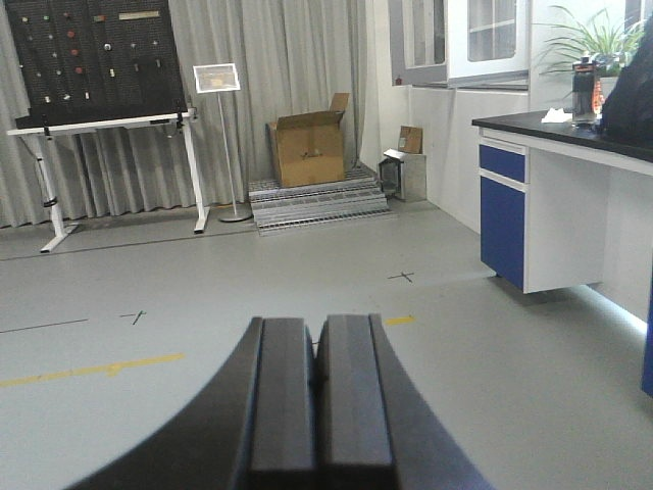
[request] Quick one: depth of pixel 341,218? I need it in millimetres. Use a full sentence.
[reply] The depth of pixel 341,218 is 3552 mm.
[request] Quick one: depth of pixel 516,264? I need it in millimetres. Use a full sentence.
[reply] The depth of pixel 516,264 is 2093 mm.
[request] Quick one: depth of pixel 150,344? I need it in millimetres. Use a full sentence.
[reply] The depth of pixel 150,344 is 2094 mm.
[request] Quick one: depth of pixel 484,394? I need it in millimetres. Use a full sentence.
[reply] The depth of pixel 484,394 is 1591 mm.
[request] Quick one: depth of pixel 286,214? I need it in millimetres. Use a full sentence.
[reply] The depth of pixel 286,214 is 3547 mm.
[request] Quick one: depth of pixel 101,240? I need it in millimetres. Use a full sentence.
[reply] The depth of pixel 101,240 is 3628 mm.
